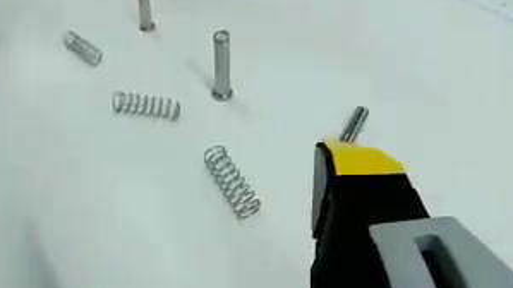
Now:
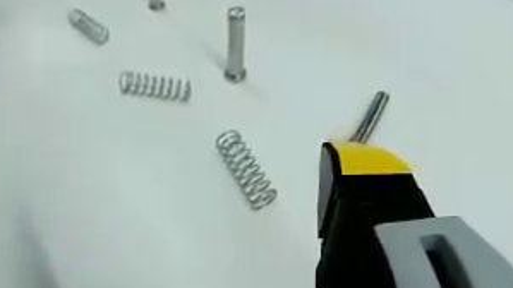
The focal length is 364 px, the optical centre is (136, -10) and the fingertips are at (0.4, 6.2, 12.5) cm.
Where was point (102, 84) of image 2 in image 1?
[96, 104]
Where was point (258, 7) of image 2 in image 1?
[245, 25]
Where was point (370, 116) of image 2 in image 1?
[350, 129]
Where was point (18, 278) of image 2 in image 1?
out of view
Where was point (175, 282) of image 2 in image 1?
out of view
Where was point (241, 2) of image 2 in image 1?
[226, 24]
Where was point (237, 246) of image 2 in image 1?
[226, 256]
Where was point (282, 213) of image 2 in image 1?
[268, 224]
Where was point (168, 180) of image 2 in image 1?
[159, 195]
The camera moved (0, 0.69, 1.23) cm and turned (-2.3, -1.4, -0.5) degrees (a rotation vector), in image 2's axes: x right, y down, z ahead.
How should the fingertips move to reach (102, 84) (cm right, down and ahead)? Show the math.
Match in image 1: (96, 104)
Lens distortion: small
With the camera's turn undone = (96, 104) rotated by (2.3, 1.4, 0.5) degrees = (104, 88)
Parallax in y = 88 - 84 = 4 px, too small to triangulate
Estimated depth ≈ 27.6 cm
Right of the camera ≈ -2.7 cm
Down from the camera ≈ 7.4 cm
From the fingertips = (right, down, depth) - fingertips = (-2.7, 7.4, 27.6) - (0.4, 6.2, 12.5) = (-3.1, 1.2, 15.1) cm
If I closed now, would that point be between the fingertips? no
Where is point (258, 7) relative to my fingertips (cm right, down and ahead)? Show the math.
Match in image 1: (245, 25)
Lens distortion: small
With the camera's turn undone = (245, 25) rotated by (2.3, 1.4, 0.5) degrees = (254, 12)
Parallax in y = 12 - 7 = 5 px, too small to triangulate
Estimated depth ≈ 34.0 cm
Right of the camera ≈ 11.8 cm
Down from the camera ≈ 1.7 cm
From the fingertips = (right, down, depth) - fingertips = (11.8, 1.7, 34.0) - (0.4, 6.2, 12.5) = (11.4, -4.5, 21.5) cm
If I closed now, would that point be between the fingertips? no
